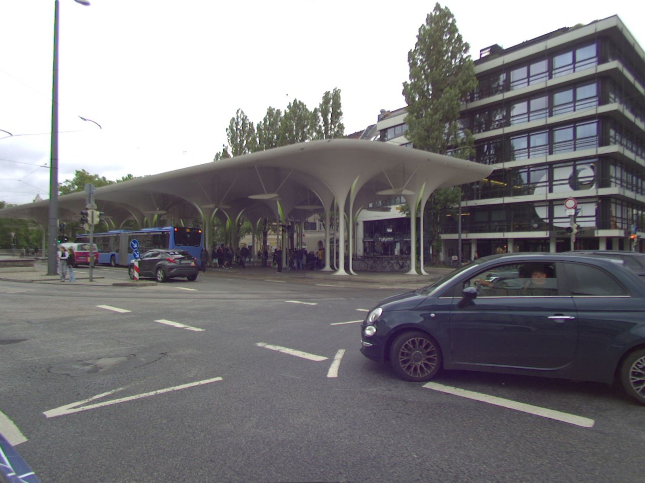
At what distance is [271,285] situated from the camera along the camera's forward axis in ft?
66.2

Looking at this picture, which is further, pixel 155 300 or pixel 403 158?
pixel 403 158

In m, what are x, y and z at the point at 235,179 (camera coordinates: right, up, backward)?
(-6.86, 4.73, -31.49)

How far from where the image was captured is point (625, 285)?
4.14m

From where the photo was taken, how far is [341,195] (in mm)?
23360

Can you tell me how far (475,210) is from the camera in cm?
4562

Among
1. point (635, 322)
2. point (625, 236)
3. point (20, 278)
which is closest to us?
point (635, 322)

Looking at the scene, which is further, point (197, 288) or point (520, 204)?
point (520, 204)

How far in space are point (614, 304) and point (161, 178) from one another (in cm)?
2780

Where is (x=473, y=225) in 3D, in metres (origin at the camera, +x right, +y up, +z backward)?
(17.02, 1.78, -46.04)

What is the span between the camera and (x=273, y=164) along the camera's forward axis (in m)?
21.8

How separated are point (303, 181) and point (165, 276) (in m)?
13.1

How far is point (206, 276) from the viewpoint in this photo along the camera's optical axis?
59.7ft

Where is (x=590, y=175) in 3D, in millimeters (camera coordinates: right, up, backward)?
(24481, 5901, -37447)

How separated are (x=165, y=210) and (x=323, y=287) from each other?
2754 centimetres

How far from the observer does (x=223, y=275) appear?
27830 mm

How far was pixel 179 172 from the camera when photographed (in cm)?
2598

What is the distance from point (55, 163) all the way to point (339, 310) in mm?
17845

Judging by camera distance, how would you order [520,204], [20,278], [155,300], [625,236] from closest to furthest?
1. [155,300]
2. [20,278]
3. [625,236]
4. [520,204]

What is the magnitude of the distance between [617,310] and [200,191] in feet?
103

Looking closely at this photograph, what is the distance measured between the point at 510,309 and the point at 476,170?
21.8m

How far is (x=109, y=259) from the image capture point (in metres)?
33.2

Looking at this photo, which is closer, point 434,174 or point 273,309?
point 273,309
